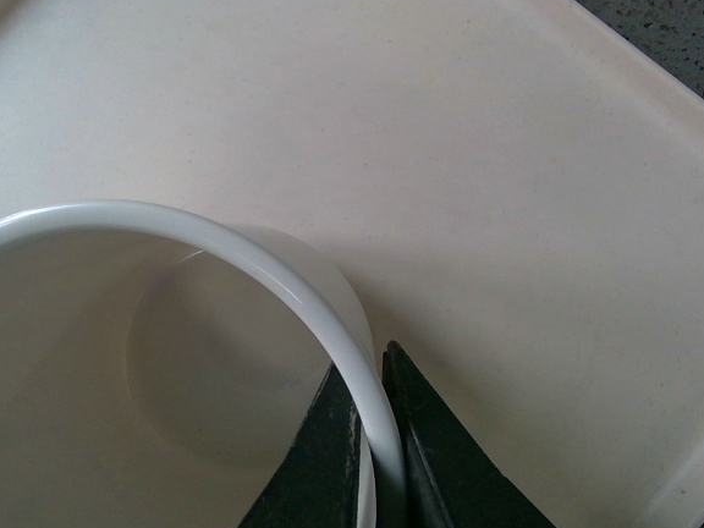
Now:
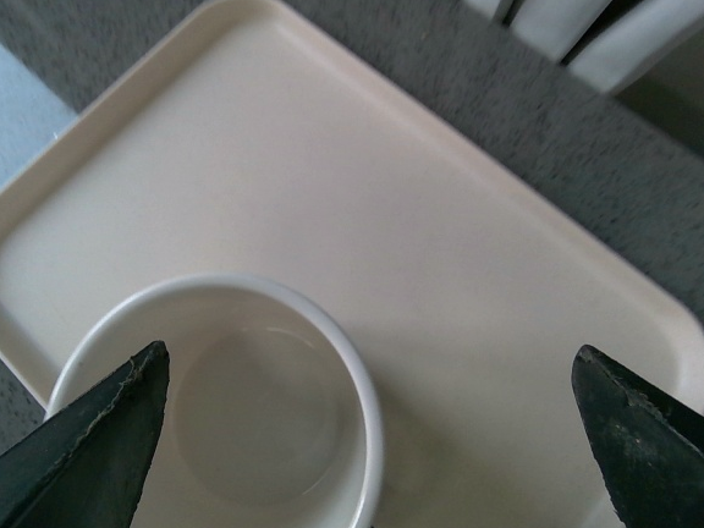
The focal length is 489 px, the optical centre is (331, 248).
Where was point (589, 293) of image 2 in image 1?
[692, 187]
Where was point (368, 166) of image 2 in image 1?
[389, 16]
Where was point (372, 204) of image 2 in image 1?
[394, 69]
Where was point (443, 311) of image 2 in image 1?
[491, 213]
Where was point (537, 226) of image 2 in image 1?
[623, 95]
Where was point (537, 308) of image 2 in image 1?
[618, 208]
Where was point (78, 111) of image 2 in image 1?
out of view
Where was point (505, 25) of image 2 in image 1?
out of view
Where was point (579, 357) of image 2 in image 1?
on the gripper
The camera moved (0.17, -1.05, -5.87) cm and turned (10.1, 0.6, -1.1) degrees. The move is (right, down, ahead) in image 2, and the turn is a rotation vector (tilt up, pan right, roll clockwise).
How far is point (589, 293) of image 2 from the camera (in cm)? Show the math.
Match in image 1: (692, 187)
Lens distortion: small
Without the rotation = (692, 187) rotated by (-10.1, -0.6, 1.1) degrees = (683, 280)
Disparity in x = 683 - 589 = 94 px
Pixels from centre = 683 - 331 = 352 px
Depth = (focal length * move right - pixels from centre * move ahead) / disparity = (489 * 0.17 - 352 * (-5.87)) / 94 = (83.13 - (-2066.24)) / 94 = 2149.37 / 94 = 22.9 cm
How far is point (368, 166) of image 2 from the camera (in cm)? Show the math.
Match in image 1: (389, 16)
Lens distortion: small
Without the rotation = (389, 16) rotated by (-10.1, -0.6, 1.1) degrees = (384, 116)
Disparity in y = 116 - 166 = -50 px
Pixels from centre = 116 - 248 = -132 px
Depth = (focal length * move down - pixels from centre * move ahead) / disparity = (489 * (-1.05) - (-132) * (-5.87)) / (-50) = (-513.45 - 774.84) / (-50) = -1288.29 / (-50) = 25.8 cm
